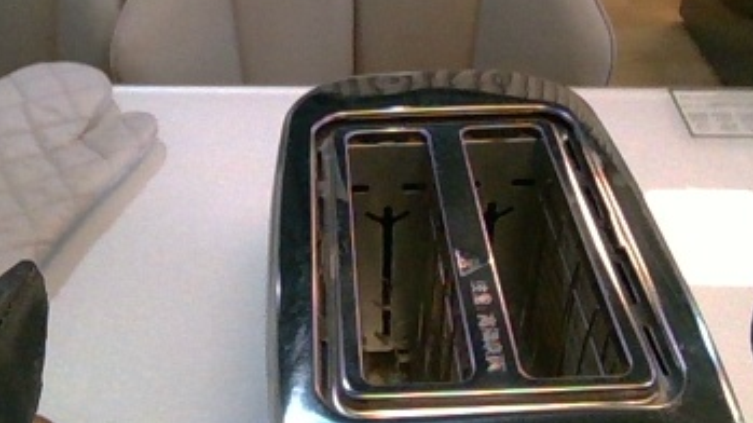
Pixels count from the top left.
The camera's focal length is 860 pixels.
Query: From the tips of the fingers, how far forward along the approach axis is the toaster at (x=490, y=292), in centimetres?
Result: Close to 16.3 centimetres.
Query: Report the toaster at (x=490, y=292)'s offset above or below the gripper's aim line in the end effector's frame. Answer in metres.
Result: Move 0.147 metres down.
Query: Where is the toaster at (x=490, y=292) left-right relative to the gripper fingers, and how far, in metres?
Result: 0.051 metres right or so.
